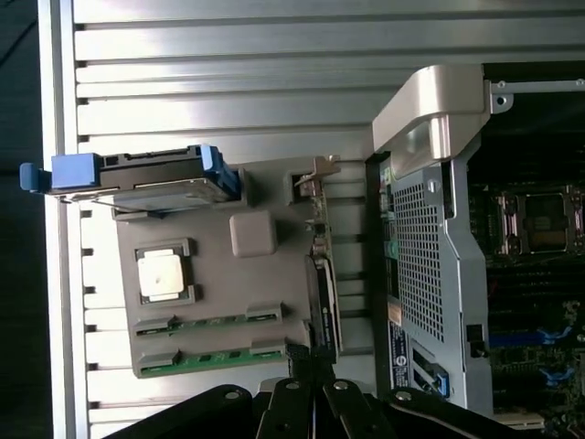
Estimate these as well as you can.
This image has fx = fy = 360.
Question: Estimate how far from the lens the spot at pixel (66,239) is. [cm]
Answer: Roughly 37.7 cm.

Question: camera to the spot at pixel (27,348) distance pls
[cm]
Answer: Estimated at 118.0 cm.

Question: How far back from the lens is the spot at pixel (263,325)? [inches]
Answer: Somewhere near 14.4 in.

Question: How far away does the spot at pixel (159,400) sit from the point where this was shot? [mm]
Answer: Roughly 372 mm.

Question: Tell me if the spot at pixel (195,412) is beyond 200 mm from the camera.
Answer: no

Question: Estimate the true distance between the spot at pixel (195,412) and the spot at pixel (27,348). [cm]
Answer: Estimated: 143.3 cm.

